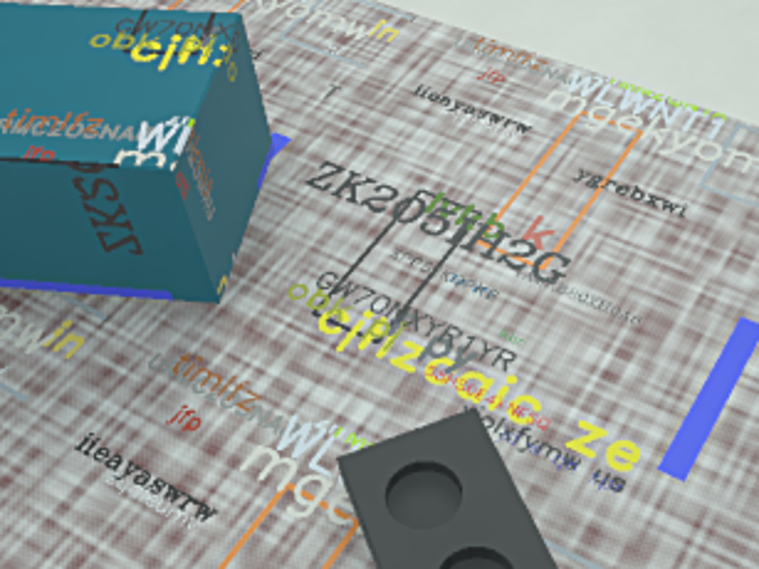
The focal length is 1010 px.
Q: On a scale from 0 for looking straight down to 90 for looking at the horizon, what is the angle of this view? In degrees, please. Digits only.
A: 42
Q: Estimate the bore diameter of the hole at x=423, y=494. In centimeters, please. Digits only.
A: 2.0
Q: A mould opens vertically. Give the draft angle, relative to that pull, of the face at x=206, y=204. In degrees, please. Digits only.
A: 0
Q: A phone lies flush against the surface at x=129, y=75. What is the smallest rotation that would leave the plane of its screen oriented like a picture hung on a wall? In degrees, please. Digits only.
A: 90
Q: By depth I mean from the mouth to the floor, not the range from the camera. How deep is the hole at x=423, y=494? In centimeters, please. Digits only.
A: 0.5
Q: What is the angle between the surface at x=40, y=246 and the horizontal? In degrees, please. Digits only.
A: 90
